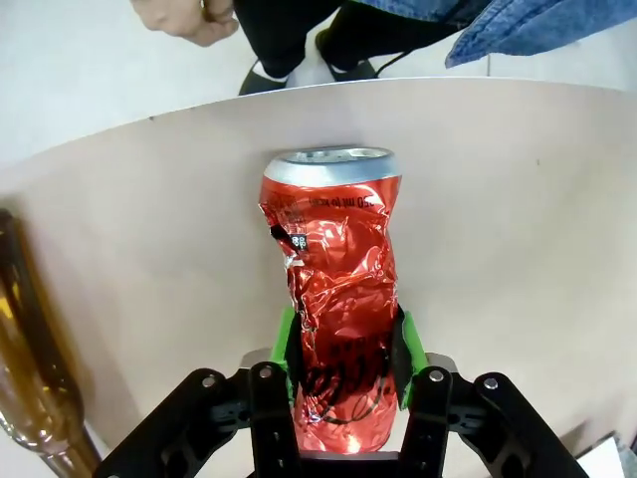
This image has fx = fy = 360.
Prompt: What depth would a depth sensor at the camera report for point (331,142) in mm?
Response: Close to 156 mm.

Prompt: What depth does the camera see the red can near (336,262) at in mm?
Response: That's 130 mm.

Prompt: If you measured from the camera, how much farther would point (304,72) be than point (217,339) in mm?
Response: 763 mm, approximately.

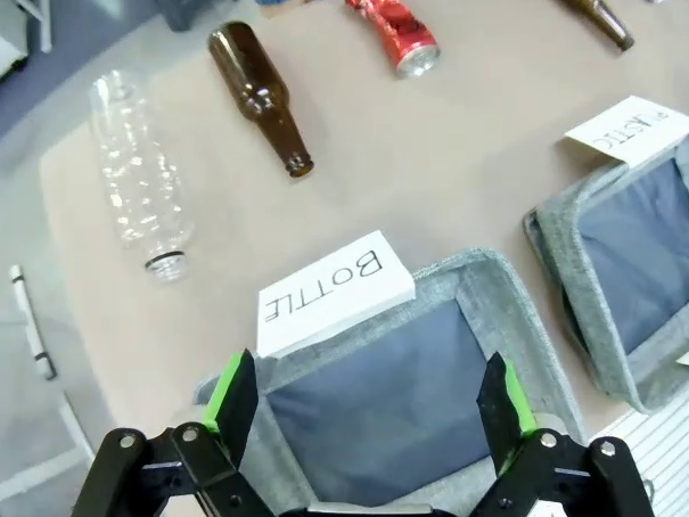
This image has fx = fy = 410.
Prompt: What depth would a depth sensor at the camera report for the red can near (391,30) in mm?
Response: Close to 385 mm.

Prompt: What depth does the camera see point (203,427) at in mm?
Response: That's 99 mm.

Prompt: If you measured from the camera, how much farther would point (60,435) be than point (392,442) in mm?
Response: 869 mm, approximately.

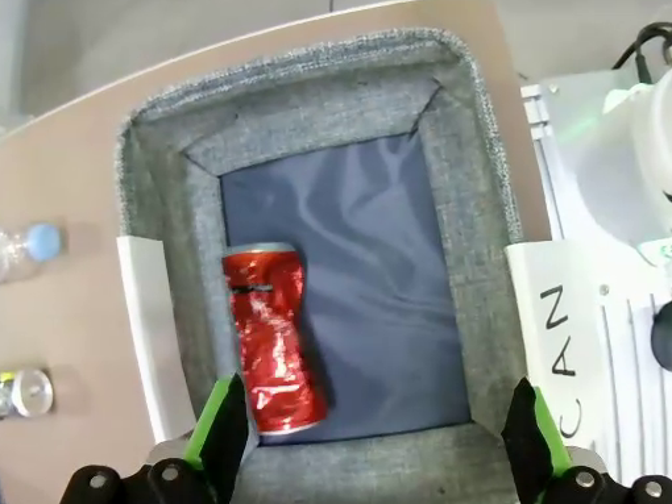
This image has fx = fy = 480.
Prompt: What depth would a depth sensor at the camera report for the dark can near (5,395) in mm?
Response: Close to 356 mm.

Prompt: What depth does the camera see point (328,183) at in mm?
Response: That's 346 mm.

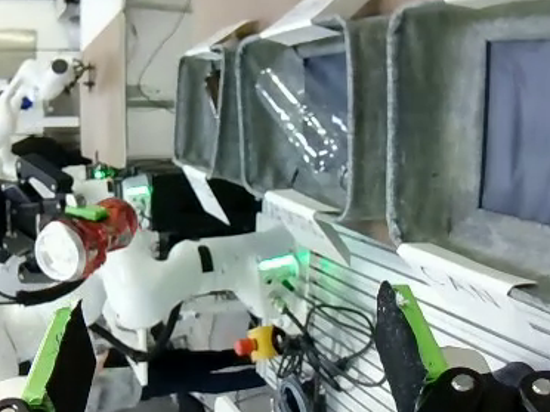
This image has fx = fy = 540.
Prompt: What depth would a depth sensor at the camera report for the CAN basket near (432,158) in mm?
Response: Close to 510 mm.

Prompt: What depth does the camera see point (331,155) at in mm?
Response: That's 732 mm.

